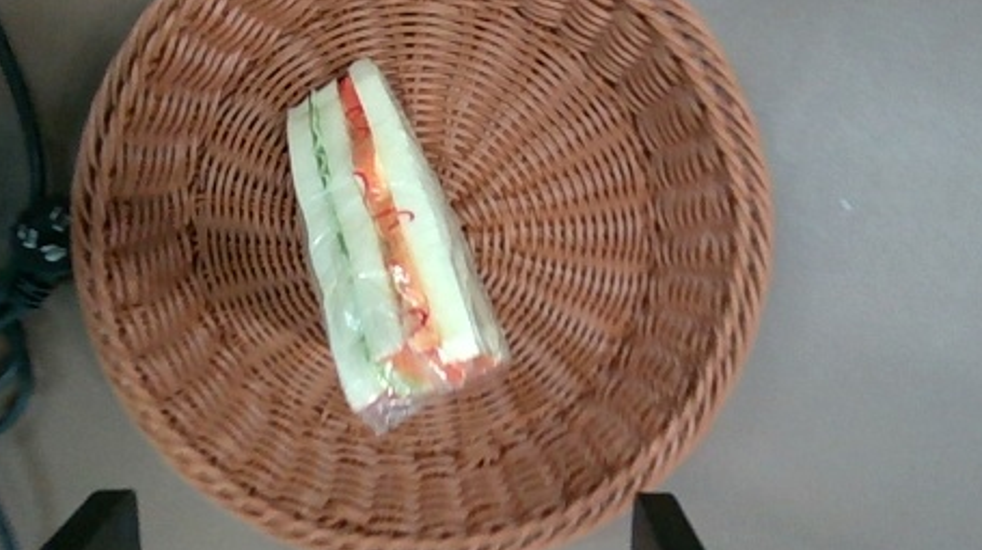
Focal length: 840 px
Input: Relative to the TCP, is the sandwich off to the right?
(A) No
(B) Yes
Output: A
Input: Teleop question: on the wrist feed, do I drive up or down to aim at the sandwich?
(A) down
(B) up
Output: B
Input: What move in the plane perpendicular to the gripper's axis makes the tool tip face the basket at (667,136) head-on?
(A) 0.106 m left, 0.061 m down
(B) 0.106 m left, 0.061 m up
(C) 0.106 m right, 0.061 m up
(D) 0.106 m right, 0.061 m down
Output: C
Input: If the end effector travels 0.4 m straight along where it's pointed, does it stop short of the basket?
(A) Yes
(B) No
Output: B
